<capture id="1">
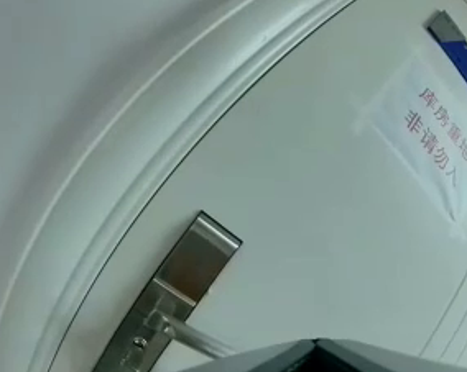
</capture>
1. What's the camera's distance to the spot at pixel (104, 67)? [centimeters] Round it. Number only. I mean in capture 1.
33
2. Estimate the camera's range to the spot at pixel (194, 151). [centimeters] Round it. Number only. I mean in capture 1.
34
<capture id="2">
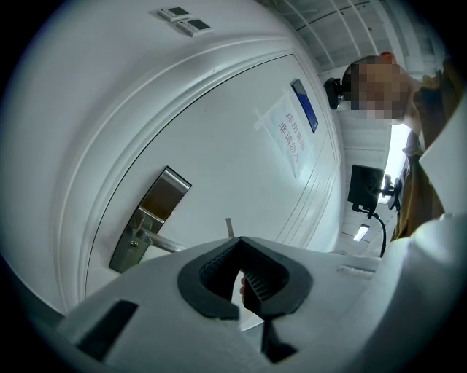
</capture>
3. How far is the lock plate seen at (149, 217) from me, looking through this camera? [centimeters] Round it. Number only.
20
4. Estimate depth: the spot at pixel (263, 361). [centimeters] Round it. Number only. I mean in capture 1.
8
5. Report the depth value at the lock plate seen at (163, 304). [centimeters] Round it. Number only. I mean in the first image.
29
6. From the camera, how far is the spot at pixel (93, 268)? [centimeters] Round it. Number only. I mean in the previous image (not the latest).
31
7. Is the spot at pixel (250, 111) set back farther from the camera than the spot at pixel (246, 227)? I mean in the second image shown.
no
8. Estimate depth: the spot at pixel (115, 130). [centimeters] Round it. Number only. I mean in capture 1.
31
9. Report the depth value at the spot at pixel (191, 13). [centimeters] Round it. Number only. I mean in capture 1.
34
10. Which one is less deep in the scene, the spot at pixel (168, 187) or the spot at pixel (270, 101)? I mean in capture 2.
spot at pixel (168, 187)
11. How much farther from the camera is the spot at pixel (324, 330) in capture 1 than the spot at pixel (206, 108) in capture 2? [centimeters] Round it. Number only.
10
